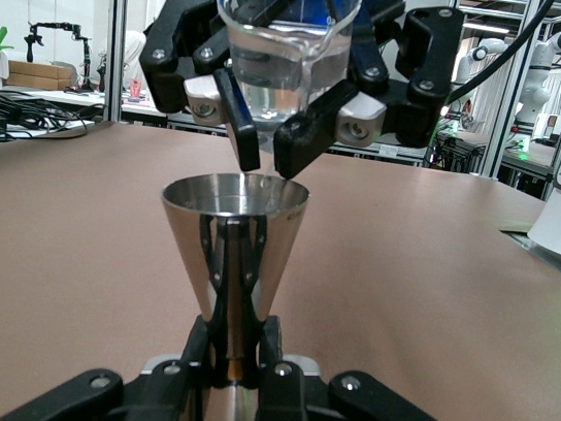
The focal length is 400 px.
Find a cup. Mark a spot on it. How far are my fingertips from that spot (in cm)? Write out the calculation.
Where the fingertips would meet: at (237, 338), depth ≈ 16.4 cm
Cup: at (290, 13), depth ≈ 16.4 cm
Forward = object depth − fingertip depth = 16.4 − 16.4 = 0.0 cm
Right of the fingertips ≈ 2.2 cm
Down from the fingertips ≈ -13.4 cm
Straight-line distance = √(forward² + right² + down²) = √(0.0² + 2.2² + (-13.4)²) = 13.6 cm
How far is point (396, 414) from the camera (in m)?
0.096
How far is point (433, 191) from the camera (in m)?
0.927
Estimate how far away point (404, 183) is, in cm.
96.2
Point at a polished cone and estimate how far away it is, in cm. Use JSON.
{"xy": [234, 222], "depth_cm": 10.8}
